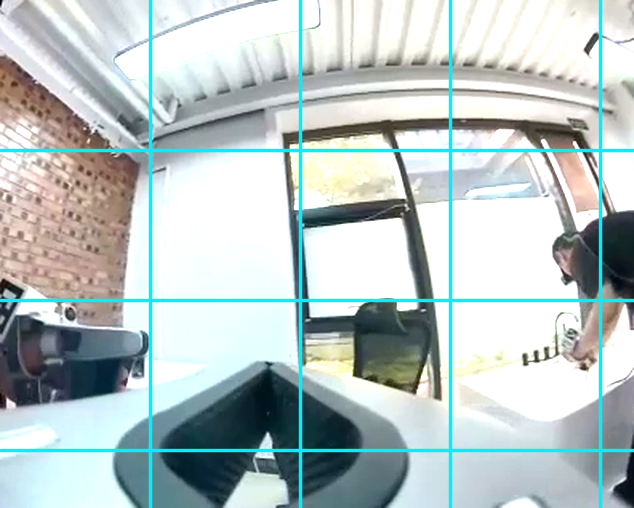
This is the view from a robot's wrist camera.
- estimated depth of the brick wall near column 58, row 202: 0.98 m
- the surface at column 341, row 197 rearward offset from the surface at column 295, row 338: 0.40 m
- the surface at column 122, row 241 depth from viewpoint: 1.56 m
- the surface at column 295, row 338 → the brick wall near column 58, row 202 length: 1.77 m
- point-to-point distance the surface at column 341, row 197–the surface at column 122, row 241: 1.81 m
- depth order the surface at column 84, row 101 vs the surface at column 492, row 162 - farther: the surface at column 492, row 162
